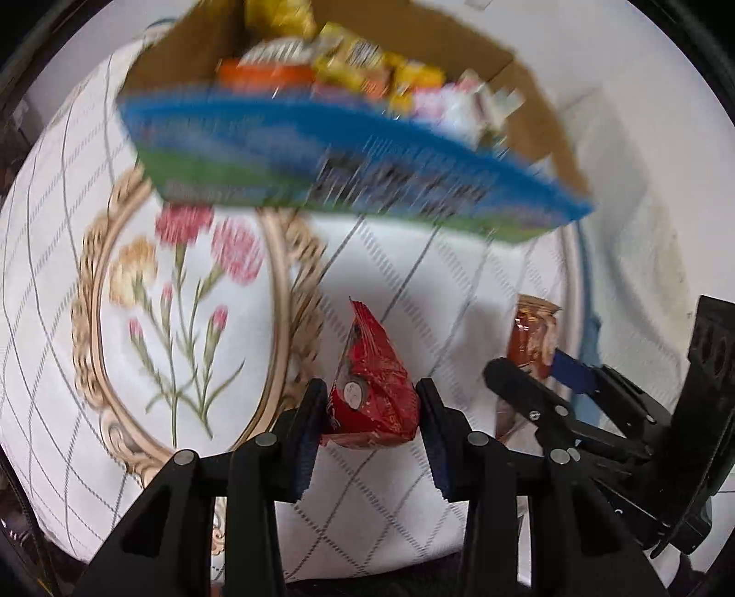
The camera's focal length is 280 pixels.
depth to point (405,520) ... 0.207 metres
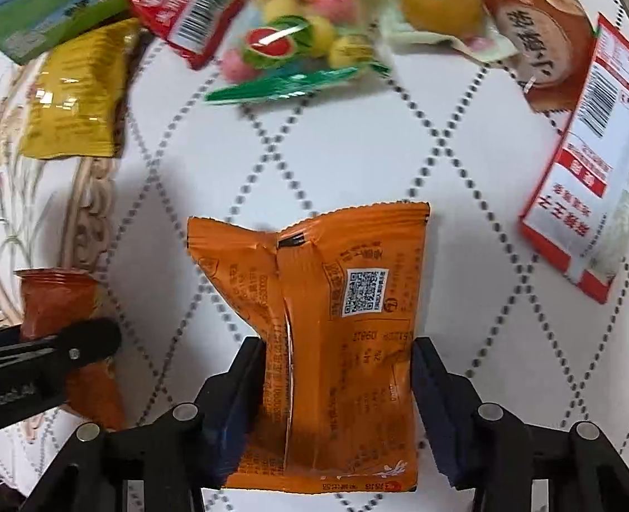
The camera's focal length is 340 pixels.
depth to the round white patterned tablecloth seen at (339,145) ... 0.136 metres
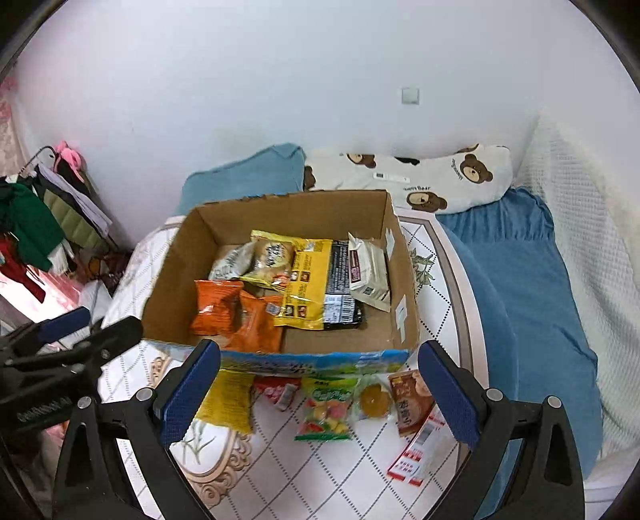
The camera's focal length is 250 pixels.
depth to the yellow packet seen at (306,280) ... 0.345 metres
